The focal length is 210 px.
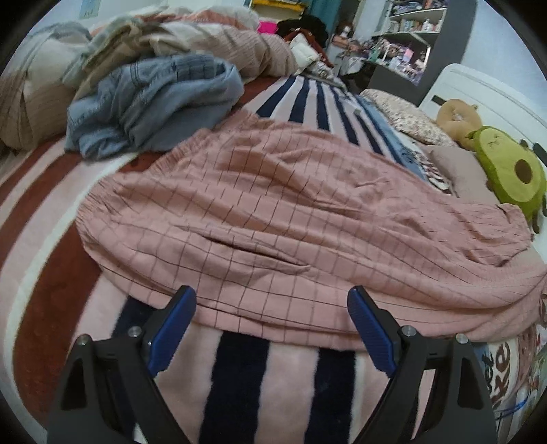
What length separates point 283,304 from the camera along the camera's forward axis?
0.131m

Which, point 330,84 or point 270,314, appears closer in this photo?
point 270,314

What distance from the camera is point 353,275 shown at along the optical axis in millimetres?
151

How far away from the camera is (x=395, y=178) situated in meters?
0.338

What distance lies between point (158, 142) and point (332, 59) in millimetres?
2895

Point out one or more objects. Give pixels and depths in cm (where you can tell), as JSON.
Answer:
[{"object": "soft pants", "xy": [273, 212], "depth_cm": 17.5}, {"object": "bed", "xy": [48, 273]}]

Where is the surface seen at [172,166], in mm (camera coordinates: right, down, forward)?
(-105, -67, 197)

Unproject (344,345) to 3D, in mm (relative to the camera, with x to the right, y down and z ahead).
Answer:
(53, 84, 129)

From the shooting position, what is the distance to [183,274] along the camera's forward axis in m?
0.124

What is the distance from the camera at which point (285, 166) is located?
0.627 ft

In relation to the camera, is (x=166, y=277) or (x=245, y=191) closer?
(x=166, y=277)

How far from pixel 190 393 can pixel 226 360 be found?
0.034 meters

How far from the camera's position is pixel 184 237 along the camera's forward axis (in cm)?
12.9

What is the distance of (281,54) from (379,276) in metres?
0.850

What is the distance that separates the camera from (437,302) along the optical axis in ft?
0.500

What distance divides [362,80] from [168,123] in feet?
5.136

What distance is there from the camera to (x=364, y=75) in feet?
3.582
